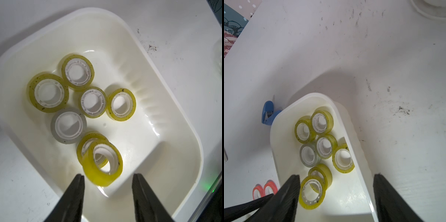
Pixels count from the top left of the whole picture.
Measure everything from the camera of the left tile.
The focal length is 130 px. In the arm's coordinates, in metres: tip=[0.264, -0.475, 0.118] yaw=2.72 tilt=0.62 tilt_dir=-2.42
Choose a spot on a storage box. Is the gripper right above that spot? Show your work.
Storage box: pixel (155, 153)
Spot straight below the gripper: (90, 148)
Gap right in the image ≈ 0.112 m
Gap up in the image ≈ -0.013 m
Image right, in the arm's axes = (cos(yaw), sin(yaw)) = (cos(2.72), sin(2.72)) = (-0.912, 0.409)
Image up, in the arm's axes = (-sin(yaw), cos(yaw)) = (-0.409, -0.912)
Move = gap right × image right + gap up × image up = 0.112 × (-0.912, 0.409) + (-0.013) × (-0.409, -0.912) = (-0.097, 0.058) m
Target = tip + move = (0.264, -0.475) + (-0.097, 0.058) = (0.167, -0.417) m
Distance to move = √((-0.097)² + 0.058²) = 0.113 m
Lined up (within 0.02 m)? 0.113 ≥ 0.02, so no
